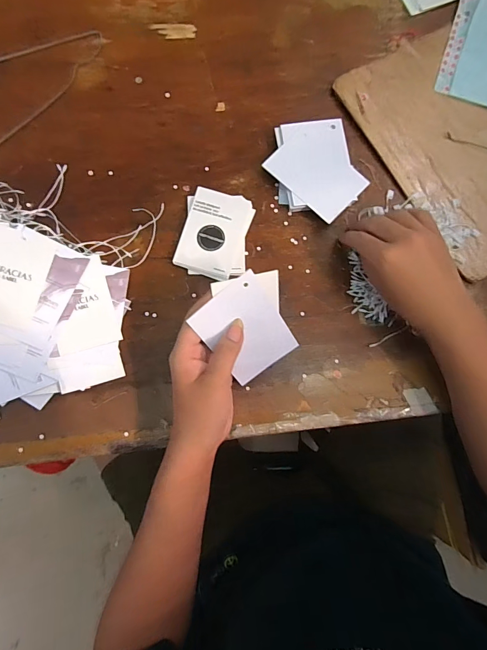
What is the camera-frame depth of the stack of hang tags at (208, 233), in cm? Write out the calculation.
Edges: (226, 194), (206, 277)
Physical size across the line of sight: about 9.3 cm
Apparent size = sqrt((226 - 206)^2 + (277 - 194)^2) = 85 px
Focal length: about 360 px
Distance from the camera = focal length * physical size / apparent size = 360 * 9.3 / 85 = 39.4 cm
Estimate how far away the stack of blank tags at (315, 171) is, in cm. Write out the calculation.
Edges: (280, 125), (355, 200)
Physical size across the line of sight: about 12.0 cm
Apparent size = sqrt((355 - 280)^2 + (200 - 125)^2) = 106 px
Distance from the camera = focal length * physical size / apparent size = 360 * 12.0 / 106 = 40.8 cm
